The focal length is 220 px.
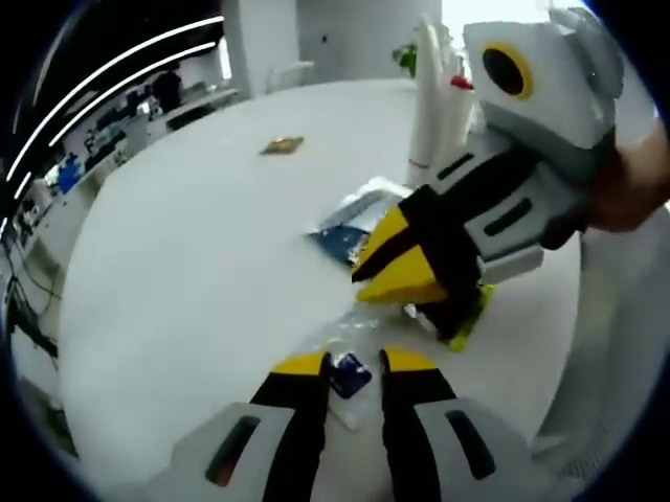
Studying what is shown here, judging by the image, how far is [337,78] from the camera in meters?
2.502

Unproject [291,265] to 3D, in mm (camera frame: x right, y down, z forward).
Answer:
(-38, 12, 173)

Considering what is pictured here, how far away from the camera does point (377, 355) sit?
12.5 cm

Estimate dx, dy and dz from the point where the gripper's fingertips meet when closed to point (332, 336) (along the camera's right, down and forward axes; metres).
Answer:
(-0.002, 0.004, 0.010)

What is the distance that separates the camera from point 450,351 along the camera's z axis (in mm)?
121

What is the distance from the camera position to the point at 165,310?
0.473 feet

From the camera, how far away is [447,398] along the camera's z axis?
0.061 m

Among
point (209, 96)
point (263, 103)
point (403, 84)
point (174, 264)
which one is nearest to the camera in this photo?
point (174, 264)

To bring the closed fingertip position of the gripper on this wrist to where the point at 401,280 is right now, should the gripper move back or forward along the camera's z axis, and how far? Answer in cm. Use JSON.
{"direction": "back", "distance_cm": 2.4}

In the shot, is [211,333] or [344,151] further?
[344,151]

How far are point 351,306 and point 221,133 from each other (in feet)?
1.793

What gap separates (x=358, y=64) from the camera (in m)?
2.149

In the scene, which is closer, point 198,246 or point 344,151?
point 198,246

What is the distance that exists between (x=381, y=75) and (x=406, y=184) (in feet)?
9.314

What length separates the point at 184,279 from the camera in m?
0.165

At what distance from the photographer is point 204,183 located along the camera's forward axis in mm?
276

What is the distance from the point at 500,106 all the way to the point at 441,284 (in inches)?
3.73

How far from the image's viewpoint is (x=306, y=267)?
17.1cm

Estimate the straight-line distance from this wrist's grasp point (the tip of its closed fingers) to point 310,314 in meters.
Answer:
0.028

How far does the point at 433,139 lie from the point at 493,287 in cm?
14.6

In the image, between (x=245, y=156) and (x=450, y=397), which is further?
(x=245, y=156)

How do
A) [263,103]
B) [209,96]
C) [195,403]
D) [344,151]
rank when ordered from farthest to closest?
[209,96]
[263,103]
[344,151]
[195,403]

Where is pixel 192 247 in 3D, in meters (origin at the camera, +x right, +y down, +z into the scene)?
(-0.151, -0.003, 0.191)

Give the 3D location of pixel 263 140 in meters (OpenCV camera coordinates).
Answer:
(-0.144, -0.206, 0.365)

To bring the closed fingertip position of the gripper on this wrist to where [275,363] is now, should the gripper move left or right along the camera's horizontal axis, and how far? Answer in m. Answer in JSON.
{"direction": "left", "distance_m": 0.038}

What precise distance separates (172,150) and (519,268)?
2.376ft

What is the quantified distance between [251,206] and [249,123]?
15.38 inches
